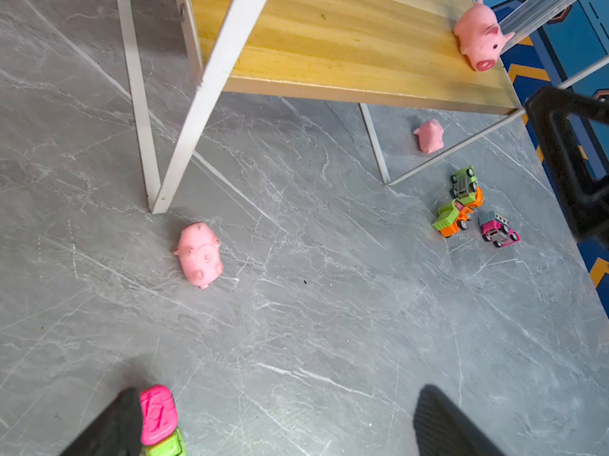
Input: Report the distance the pink pig seen at (478, 34) lies ahead of the fingertips along the gripper's heading. In cm, please. Answer in JSON.
Output: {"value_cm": 23.1}
Input: From the wrist camera view, is the pink pig seen at (478, 34) on the gripper's left side? Answer in JSON.
Output: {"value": false}
